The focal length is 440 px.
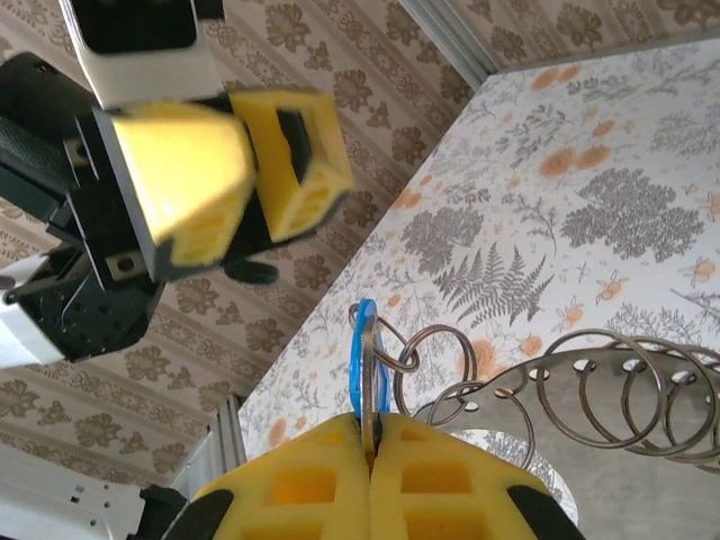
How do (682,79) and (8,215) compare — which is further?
(8,215)

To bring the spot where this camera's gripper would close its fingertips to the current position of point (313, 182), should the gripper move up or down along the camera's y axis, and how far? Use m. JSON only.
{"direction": "up", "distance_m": 0.062}

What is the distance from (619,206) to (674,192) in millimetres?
43

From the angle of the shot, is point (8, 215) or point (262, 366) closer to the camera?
point (8, 215)

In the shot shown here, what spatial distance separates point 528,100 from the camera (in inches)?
23.54

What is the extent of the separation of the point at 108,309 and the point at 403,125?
2.056ft

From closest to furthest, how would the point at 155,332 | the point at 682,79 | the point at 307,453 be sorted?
1. the point at 307,453
2. the point at 682,79
3. the point at 155,332

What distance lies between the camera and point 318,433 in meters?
0.08

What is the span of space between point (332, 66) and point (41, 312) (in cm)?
58.4

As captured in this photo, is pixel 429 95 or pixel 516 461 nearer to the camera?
pixel 516 461

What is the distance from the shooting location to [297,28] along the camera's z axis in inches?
26.07

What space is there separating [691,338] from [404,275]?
34.3 cm

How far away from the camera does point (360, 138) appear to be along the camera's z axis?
746mm

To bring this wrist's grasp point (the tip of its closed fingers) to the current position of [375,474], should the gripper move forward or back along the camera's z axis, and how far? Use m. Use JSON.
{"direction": "back", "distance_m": 0.027}

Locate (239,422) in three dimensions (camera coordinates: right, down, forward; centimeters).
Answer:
(-20.3, 25.0, 71.7)

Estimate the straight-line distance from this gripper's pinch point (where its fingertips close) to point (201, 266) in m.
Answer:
0.09

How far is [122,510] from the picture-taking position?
1.426 ft

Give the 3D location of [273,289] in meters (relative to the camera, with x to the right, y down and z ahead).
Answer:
(-0.156, 0.035, 0.768)

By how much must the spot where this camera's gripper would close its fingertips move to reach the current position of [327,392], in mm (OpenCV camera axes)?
(-47, 123, 478)

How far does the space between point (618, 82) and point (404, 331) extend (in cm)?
36.8

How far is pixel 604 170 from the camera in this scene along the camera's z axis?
42.7cm

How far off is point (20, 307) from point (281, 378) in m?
0.48

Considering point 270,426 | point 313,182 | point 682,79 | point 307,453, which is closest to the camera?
point 307,453

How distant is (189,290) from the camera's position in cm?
71.7

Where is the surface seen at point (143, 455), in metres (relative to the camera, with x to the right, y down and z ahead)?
(-0.389, 0.328, 0.770)

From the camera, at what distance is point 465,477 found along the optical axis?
0.07m

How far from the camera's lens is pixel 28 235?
0.61m
